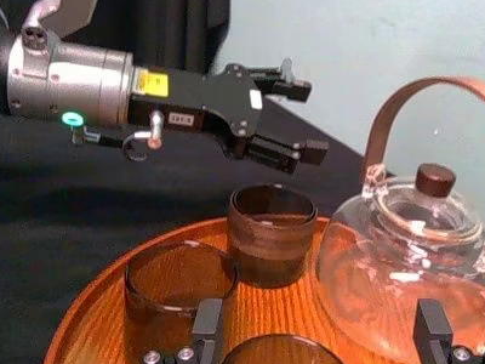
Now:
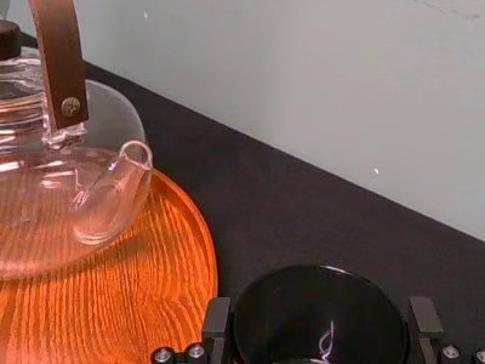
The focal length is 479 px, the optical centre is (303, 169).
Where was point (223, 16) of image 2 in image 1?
out of view
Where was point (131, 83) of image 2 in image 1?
hidden
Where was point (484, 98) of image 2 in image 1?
out of view
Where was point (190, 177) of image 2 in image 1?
out of view
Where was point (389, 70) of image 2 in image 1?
out of view
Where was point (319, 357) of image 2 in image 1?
out of view
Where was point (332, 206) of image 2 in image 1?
out of view
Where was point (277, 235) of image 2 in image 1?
out of view
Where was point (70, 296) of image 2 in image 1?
out of view
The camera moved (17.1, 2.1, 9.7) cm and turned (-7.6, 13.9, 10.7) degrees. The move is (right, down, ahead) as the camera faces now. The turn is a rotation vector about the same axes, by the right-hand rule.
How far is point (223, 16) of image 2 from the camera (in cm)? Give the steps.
Same point in image 1: out of view, so can't triangulate
Depth by eye ≈ 43.7 cm
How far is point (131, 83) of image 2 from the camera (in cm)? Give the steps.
Same point in image 1: hidden, so can't triangulate
Depth by eye ≈ 56.4 cm
